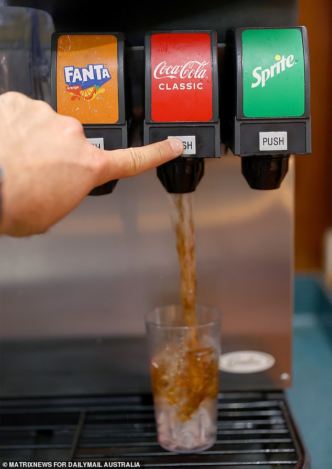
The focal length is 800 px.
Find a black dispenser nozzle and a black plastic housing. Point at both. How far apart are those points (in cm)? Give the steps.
Black dispenser nozzle: pixel (265, 171), depth ≈ 71.7 cm
Black plastic housing: pixel (250, 128), depth ≈ 67.7 cm
Difference across the image ≈ 3.7 cm
Depth difference = 71.7 - 67.7 = 4.0 cm
Total distance = √(difference across the image² + depth difference²) = √(3.7² + 4.0²) = 5.4 cm
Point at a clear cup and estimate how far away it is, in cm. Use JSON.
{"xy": [185, 377], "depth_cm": 78.6}
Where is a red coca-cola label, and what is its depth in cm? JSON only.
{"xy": [181, 77], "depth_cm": 67.8}
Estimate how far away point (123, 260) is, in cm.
87.5
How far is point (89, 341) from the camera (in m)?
0.899
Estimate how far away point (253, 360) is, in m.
0.889
